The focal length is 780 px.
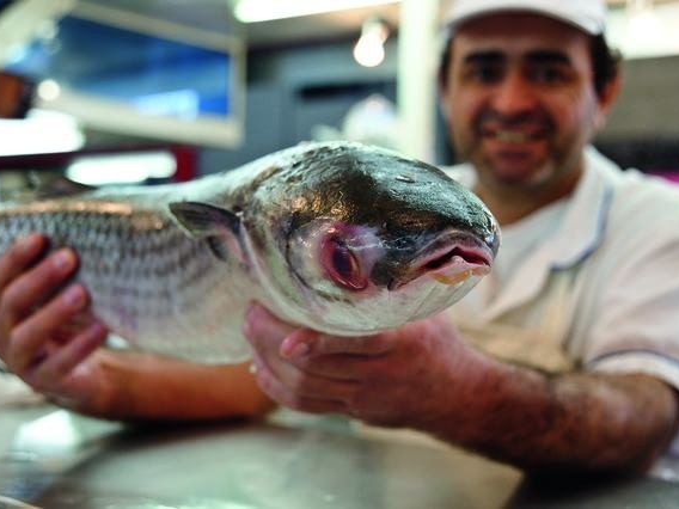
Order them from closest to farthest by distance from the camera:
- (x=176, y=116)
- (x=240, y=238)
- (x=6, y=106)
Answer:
1. (x=240, y=238)
2. (x=6, y=106)
3. (x=176, y=116)

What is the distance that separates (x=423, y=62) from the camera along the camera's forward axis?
8.92 ft

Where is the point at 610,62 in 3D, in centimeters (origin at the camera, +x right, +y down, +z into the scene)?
(56, -40, 161)

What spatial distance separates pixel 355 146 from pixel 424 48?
216 cm

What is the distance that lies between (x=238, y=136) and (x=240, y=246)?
15.8 feet

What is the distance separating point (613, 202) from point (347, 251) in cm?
110

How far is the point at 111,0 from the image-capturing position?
4948 millimetres

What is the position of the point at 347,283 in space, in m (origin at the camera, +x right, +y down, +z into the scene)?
(0.01, 0.02, 0.56)

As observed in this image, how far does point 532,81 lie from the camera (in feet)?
4.79

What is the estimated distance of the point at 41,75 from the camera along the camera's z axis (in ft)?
15.4

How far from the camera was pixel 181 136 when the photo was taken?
208 inches

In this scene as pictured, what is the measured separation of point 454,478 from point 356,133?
2.67 metres

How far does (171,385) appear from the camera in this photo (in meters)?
1.36

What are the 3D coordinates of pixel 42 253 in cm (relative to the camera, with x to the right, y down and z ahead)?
(-40, 0, 107)

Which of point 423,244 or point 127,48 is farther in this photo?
point 127,48

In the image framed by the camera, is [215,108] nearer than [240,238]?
No

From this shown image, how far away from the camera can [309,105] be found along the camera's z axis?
5.28 meters

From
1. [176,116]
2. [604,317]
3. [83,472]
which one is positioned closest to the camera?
[83,472]

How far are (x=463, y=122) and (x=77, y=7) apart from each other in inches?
163

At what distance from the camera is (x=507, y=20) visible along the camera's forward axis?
1486mm

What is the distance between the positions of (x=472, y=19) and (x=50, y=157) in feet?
14.2

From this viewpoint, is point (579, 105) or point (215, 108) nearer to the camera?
point (579, 105)

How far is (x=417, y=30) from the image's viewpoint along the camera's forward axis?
269cm
